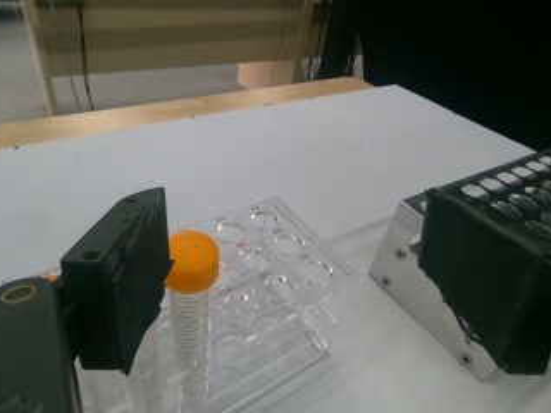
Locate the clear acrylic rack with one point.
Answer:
[278,284]

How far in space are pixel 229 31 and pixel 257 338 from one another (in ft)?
5.454

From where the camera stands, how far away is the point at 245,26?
1.623m

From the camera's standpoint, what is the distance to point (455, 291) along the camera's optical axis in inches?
3.67

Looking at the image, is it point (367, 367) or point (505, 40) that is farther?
point (505, 40)

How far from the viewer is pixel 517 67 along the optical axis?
1.054 metres

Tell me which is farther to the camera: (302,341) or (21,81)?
(21,81)

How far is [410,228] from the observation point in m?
0.254

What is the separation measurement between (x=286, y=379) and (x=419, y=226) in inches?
5.02

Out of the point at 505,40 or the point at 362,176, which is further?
the point at 505,40

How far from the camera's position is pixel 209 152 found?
1.348 ft

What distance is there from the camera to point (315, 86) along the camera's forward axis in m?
0.673

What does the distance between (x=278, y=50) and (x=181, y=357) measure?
70.71 inches

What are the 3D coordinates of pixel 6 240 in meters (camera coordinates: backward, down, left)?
(-0.271, 0.026, 0.205)

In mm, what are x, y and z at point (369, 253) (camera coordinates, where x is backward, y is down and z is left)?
(-319, 40, -78)

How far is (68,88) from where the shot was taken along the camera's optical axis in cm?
149.7

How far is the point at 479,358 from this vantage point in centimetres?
23.6

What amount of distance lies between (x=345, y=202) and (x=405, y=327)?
14.2 centimetres
